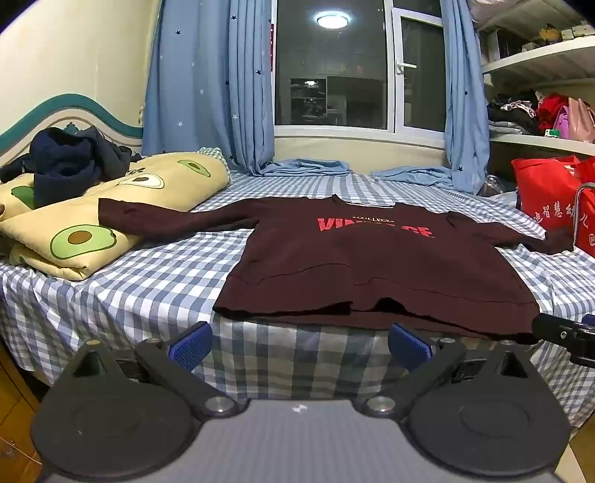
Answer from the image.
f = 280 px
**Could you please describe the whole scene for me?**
A dark maroon sweatshirt with red lettering is spread out on a bed with a blue and white checked cover, next to yellow avocado-print bedding with dark clothing on top. Behind the bed is a window with blue curtains, and shelves holding clothes and other items are on the right. Black and grey robot hardware with blue pads is visible at the bottom of the view.

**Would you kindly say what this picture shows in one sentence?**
The picture shows a bedroom where a maroon long-sleeved top is laid out on a bed in front of a window, with robot hardware in the foreground.

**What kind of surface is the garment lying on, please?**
A bed with a checked cover

**The point at (80, 217) — depth? [inches]**
about 17.4 in

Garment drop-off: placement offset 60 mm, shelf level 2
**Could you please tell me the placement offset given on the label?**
60 mm

